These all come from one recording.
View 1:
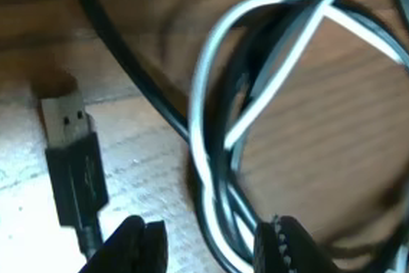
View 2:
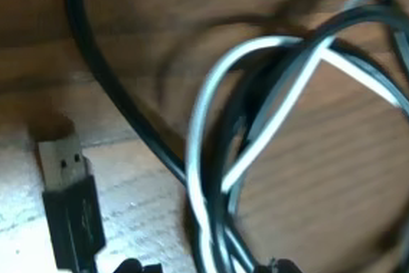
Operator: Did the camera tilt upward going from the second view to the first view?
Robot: no
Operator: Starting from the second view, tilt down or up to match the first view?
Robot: down
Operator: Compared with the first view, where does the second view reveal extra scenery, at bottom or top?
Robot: top
